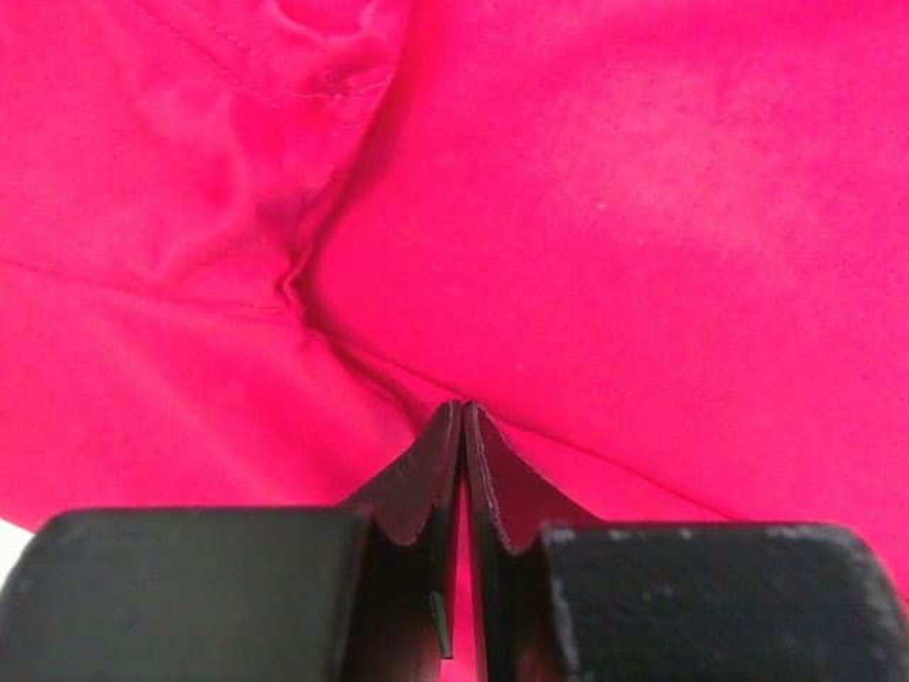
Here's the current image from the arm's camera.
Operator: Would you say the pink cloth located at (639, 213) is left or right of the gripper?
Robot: Right, no doubt.
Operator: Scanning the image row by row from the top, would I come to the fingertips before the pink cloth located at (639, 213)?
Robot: No.
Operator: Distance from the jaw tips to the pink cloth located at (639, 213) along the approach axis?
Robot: Estimated 0.037 m.
